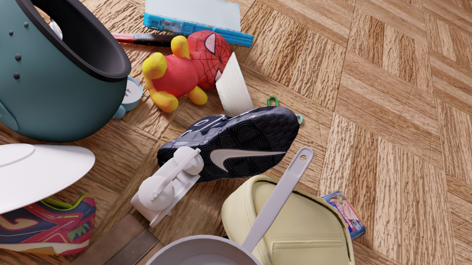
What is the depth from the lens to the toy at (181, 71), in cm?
70.6
